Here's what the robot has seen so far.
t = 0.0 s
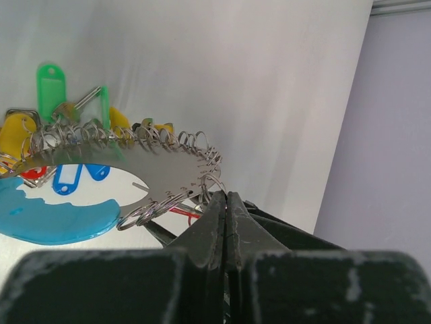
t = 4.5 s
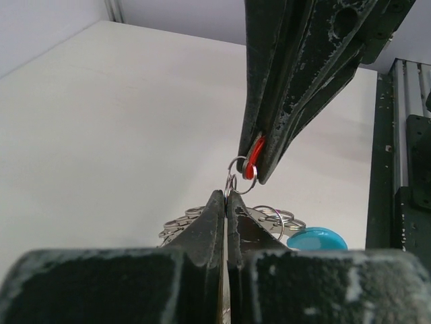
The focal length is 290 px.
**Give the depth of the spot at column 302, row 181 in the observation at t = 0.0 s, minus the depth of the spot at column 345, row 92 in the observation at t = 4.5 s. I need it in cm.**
10.7

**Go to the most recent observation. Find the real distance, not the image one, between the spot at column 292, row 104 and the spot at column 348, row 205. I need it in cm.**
29.8

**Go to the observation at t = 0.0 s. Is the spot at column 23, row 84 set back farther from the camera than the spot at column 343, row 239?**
no

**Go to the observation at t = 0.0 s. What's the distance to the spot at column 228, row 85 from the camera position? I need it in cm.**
41.1

